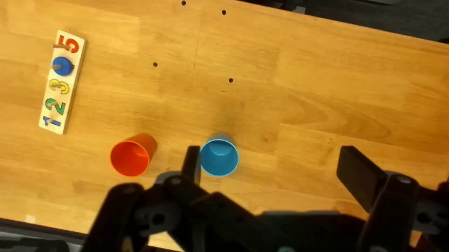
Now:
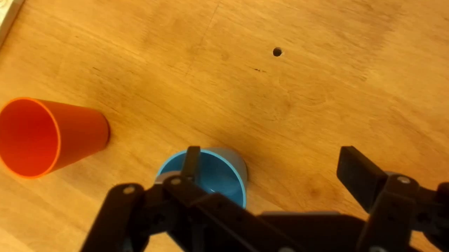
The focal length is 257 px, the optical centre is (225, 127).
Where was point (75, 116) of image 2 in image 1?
[144, 141]
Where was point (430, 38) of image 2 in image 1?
[295, 59]
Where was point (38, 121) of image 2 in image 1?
[119, 149]
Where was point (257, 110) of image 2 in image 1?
[229, 110]
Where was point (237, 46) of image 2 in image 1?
[210, 82]
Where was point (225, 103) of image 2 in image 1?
[213, 111]
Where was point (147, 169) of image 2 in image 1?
[182, 155]
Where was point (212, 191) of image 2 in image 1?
[220, 154]
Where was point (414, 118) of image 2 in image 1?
[297, 95]
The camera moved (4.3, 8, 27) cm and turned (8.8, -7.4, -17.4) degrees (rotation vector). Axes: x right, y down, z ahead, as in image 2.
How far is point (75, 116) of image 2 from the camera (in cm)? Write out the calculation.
In image 1: (144, 141)
Lens distortion: small
Without the rotation = (144, 141) rotated by (-8.8, 7.4, 17.4) degrees = (172, 160)
Shift in x = 172 - 75 = 97 px
Pixels from centre = 172 - 225 = -53 px
Depth = (focal length × move right - pixels from centre × move ahead) / shift = (257 × 4.3 - (-53) × 27) / 97 = (1105.1 - (-1431)) / 97 = 2536.1 / 97 = 26.1 cm
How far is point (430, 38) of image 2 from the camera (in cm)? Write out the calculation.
In image 1: (295, 59)
Lens distortion: small
Without the rotation = (295, 59) rotated by (-8.8, 7.4, 17.4) degrees = (342, 127)
Shift in y = 127 - 38 = 89 px
Pixels from centre = 127 - 127 = 0 px
Depth = (focal length × move down - pixels from centre × move ahead) / shift = (257 × 8 - 0 × 27) / 89 = (2056 - 0) / 89 = 2056 / 89 = 23.1 cm
